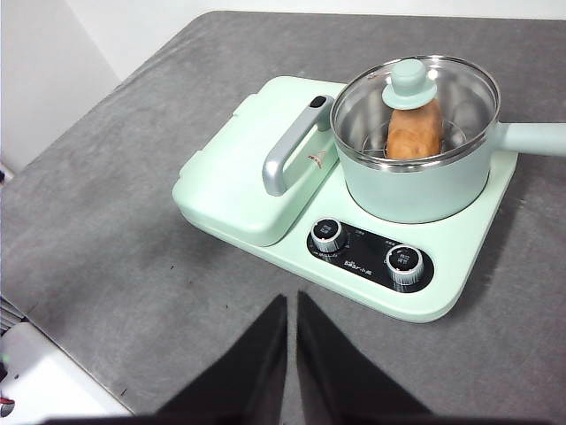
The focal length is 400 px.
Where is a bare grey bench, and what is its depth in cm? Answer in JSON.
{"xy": [125, 230], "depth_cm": 60.5}
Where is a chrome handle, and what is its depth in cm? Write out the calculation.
Position in the image: (287, 150)
Edges: (265, 189), (330, 96)
Size in pixels = sqrt((330 - 265)^2 + (189 - 96)^2) = 113 px
True size: about 13.3 cm
Distance = focal length * true size / size in pixels = 400 * 13.3 / 113 = 47.1 cm
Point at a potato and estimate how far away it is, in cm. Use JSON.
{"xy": [415, 133], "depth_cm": 37.6}
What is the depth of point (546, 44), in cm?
59.9
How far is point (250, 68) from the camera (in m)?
0.796
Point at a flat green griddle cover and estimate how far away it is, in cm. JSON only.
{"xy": [240, 169], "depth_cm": 48.5}
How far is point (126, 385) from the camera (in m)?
0.448
